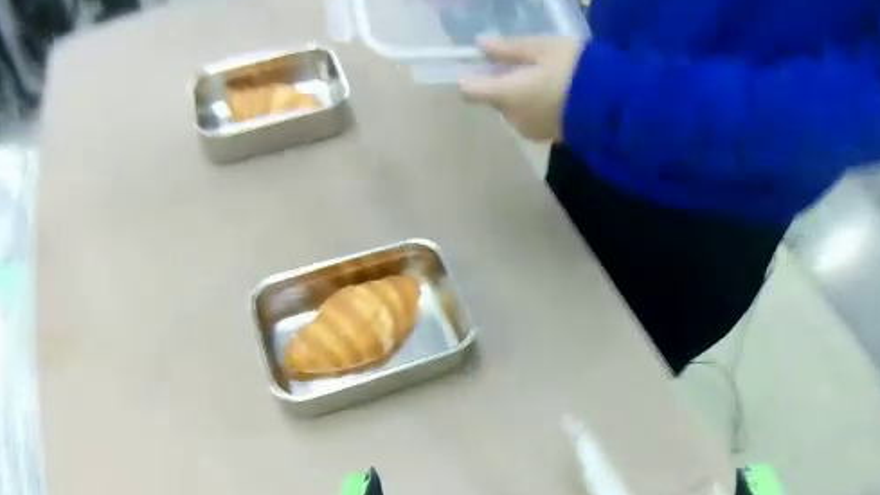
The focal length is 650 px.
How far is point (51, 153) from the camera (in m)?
0.690
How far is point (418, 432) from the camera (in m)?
0.549
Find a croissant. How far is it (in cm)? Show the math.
Position in the image: (364, 321)
Edge pixels: (286, 347), (416, 310)
Apparent size = sqrt((416 - 286)^2 + (347 - 310)^2) = 135 px
Actual size: about 12.4 cm
Distance from the camera = focal length * actual size / apparent size = 650 * 12.4 / 135 = 59.7 cm
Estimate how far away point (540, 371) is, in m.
0.599
